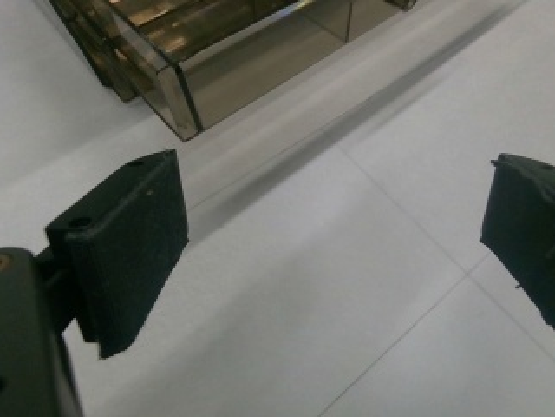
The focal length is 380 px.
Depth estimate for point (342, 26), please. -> Roughly 14.8 centimetres.
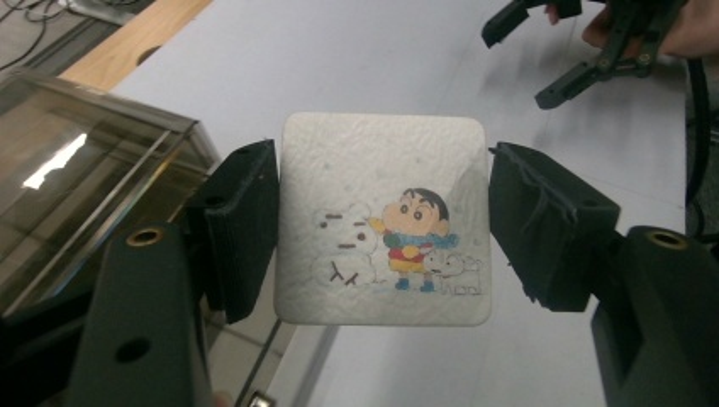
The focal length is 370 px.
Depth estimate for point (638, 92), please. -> Roughly 33.7 centimetres.
